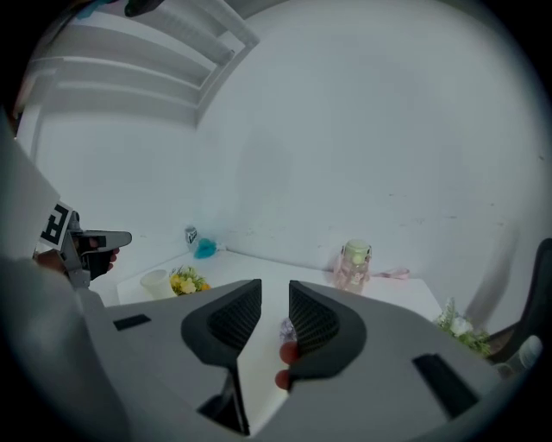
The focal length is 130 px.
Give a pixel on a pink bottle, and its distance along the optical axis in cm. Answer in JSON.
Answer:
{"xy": [353, 263], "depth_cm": 31.1}

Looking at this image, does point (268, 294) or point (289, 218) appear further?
point (289, 218)

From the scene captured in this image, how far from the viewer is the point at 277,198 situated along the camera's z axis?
0.54 m

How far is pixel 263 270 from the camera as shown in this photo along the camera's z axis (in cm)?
54.0

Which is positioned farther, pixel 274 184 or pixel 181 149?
pixel 181 149

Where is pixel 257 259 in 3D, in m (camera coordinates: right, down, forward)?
(-0.097, 0.211, 0.637)

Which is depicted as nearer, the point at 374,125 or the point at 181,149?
the point at 374,125

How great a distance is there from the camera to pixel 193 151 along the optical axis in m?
0.72

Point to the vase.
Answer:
(154,280)

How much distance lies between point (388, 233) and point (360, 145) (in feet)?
1.05

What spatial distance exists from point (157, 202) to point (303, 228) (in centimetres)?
76.1

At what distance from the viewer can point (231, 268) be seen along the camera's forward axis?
564 mm

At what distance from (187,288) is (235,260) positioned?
33.1 centimetres

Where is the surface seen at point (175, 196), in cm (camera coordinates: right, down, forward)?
(-59.1, -12.5, 64.6)

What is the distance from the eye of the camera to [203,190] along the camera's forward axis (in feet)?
2.47

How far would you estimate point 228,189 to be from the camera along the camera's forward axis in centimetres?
65.8

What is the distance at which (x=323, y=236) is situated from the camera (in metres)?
0.49

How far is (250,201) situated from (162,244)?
1.833 ft

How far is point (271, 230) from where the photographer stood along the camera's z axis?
1.930ft
